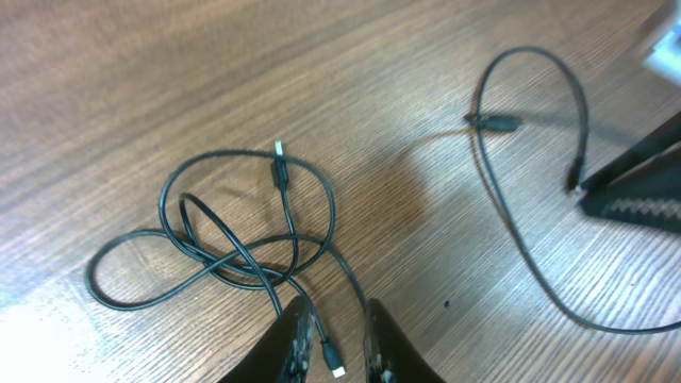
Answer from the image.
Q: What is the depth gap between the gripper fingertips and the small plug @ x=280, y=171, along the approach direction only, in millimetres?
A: 137 millimetres
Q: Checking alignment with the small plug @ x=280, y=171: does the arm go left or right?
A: left
